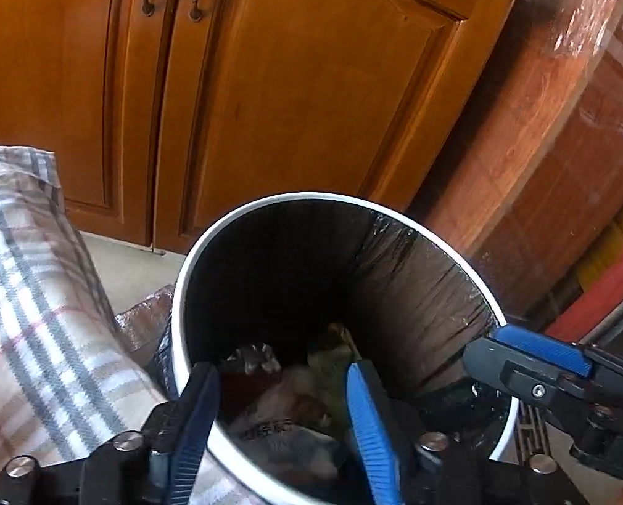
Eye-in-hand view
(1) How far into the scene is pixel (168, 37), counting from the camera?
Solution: around 45.6 cm
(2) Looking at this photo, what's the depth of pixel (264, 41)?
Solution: around 47.3 cm
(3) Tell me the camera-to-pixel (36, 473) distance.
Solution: around 5.4 cm
